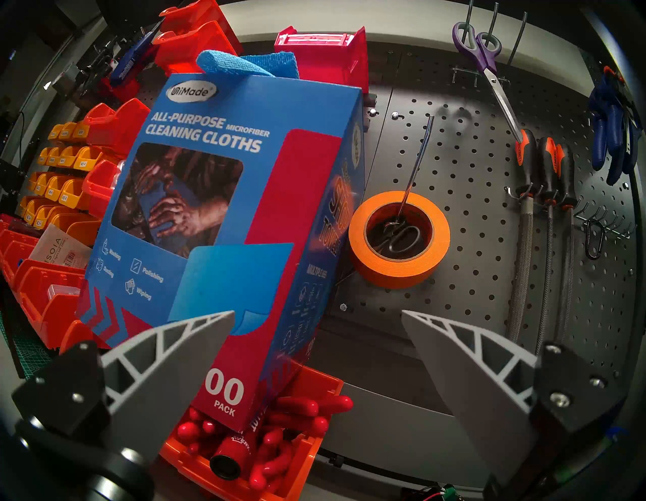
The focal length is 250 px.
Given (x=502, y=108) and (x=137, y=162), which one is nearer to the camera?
(x=137, y=162)

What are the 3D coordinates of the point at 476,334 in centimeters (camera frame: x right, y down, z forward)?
(5.0, 2.7, 7.2)

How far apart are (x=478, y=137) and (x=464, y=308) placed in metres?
0.251

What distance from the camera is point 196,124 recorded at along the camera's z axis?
17.6 cm

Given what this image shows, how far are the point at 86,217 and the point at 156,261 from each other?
43.3 centimetres

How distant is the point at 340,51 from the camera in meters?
0.256

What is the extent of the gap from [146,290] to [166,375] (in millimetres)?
121

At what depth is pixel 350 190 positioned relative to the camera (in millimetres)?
220

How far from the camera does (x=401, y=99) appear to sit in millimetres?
373

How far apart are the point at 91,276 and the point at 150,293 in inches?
2.96

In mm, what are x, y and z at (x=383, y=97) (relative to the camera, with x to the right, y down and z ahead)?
(106, -248, 380)

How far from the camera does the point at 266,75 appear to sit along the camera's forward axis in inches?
7.26

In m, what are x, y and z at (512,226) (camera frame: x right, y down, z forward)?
(0.255, -0.029, 0.295)

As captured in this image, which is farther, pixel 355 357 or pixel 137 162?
pixel 355 357

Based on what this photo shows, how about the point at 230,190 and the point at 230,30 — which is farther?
the point at 230,30

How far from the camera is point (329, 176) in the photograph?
0.152 m

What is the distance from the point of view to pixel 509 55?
47.7 centimetres

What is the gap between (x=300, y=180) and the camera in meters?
0.153

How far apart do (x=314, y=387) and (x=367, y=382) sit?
7.2 cm

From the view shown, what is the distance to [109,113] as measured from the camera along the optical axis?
327 millimetres

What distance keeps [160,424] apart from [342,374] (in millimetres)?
270

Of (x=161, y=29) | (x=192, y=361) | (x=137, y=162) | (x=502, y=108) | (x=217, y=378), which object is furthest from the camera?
(x=161, y=29)

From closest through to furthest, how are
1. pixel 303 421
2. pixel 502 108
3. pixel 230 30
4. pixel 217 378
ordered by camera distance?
pixel 217 378 → pixel 303 421 → pixel 502 108 → pixel 230 30
